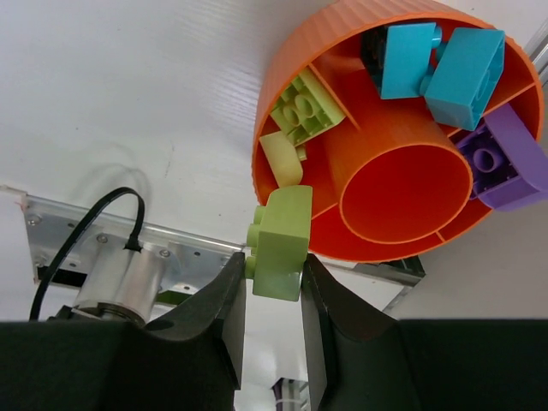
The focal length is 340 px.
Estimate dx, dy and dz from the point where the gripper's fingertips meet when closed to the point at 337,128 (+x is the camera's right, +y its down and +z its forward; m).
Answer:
(0.033, -0.064, 0.027)

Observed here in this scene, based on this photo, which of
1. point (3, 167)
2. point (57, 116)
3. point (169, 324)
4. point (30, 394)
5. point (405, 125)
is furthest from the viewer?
point (3, 167)

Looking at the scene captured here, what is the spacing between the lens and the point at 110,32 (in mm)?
215

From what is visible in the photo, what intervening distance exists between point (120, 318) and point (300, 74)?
236 mm

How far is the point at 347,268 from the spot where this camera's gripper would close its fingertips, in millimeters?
242

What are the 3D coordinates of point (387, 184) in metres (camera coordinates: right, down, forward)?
(0.064, -0.015, 0.201)

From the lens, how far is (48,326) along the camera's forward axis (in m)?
0.034

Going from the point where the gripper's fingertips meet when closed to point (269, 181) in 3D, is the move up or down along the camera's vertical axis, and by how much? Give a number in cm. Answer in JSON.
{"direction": "up", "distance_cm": 3.9}

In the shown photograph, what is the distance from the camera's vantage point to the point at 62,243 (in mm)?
305

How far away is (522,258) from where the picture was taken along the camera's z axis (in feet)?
0.884

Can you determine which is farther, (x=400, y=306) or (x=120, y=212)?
(x=400, y=306)

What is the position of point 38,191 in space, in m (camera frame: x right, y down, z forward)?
(-0.215, -0.016, 0.297)

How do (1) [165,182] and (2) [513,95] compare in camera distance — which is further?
(1) [165,182]

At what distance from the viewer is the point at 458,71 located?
0.452 ft

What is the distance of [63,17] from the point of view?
20.8 cm

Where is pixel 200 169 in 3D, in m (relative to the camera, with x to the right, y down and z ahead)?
(-0.067, -0.034, 0.285)

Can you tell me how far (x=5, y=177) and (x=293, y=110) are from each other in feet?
0.871

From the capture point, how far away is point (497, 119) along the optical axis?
0.164 m

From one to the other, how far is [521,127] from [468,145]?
26 mm

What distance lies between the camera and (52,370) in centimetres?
3.1

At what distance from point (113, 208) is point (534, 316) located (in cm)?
36.0

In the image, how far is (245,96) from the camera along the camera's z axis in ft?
0.802

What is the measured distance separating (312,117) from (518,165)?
0.333 feet

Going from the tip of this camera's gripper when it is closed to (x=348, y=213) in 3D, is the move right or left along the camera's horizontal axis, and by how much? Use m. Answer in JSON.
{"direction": "right", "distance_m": 0.037}

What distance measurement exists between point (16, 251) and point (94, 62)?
0.758 ft

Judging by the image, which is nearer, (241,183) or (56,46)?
(56,46)

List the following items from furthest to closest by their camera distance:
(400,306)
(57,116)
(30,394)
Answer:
(400,306) → (57,116) → (30,394)
